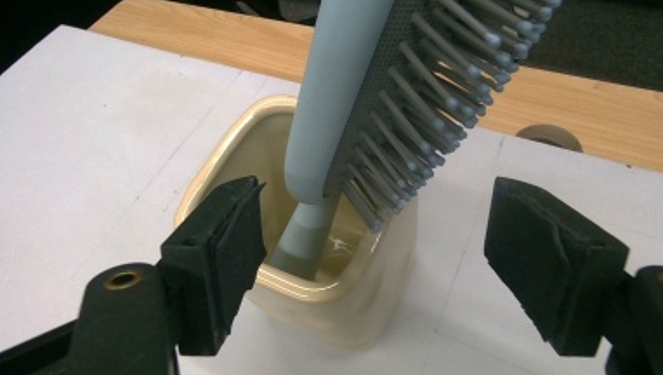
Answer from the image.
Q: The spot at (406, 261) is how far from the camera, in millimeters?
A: 196 mm from the camera.
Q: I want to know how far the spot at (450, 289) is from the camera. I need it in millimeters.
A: It's 220 mm away.
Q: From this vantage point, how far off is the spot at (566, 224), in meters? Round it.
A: 0.07 m.
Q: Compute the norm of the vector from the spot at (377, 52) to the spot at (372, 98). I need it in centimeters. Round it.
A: About 1 cm apart.
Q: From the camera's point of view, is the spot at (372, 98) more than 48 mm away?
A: Yes
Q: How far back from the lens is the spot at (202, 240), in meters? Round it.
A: The depth is 0.07 m.
